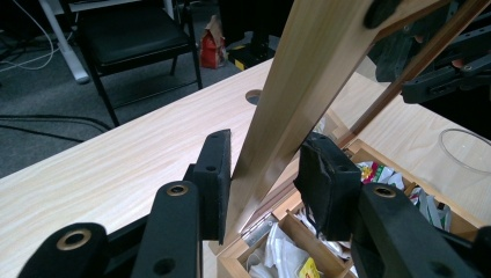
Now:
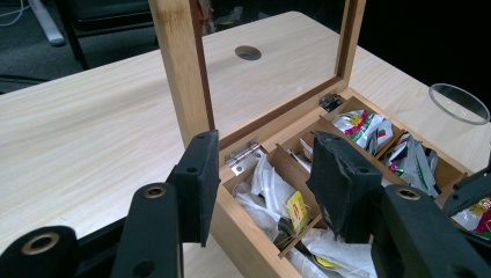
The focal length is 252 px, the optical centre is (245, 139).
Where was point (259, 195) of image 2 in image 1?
[273, 266]
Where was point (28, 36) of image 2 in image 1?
[57, 76]
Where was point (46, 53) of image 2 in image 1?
[74, 91]
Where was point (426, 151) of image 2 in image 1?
[439, 205]
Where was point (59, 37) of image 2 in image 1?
[84, 75]
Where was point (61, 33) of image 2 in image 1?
[86, 71]
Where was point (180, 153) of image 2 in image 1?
hidden
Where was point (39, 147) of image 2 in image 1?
[72, 212]
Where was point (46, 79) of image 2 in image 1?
[74, 116]
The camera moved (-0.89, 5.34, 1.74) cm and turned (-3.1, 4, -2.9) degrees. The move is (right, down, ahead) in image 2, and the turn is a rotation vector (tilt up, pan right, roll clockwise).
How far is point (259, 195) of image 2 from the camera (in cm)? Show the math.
Same point in image 1: (273, 266)
Lens distortion: small
With the camera's turn undone = (273, 266) rotated by (3.1, -4, 2.9) degrees = (249, 250)
Shift in y = 250 - 195 = 55 px
Pixels from centre = 250 - 139 = 111 px
Depth = (focal length · move down - pixels from centre · move ahead) / shift = (252 · 5.34 - 111 · 1.74) / 55 = (1345.68 - 193.14) / 55 = 1152.54 / 55 = 21.0 cm
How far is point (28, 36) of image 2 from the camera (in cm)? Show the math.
Same point in image 1: (57, 76)
Lens distortion: small
With the camera's turn undone = (57, 76) rotated by (3.1, -4, 2.9) degrees = (29, 47)
Shift in y = 47 - 36 = 11 px
Pixels from centre = 47 - 139 = -92 px
Depth = (focal length · move down - pixels from centre · move ahead) / shift = (252 · 5.34 - (-92) · 1.74) / 11 = (1345.68 - (-160.08)) / 11 = 1505.76 / 11 = 136.9 cm
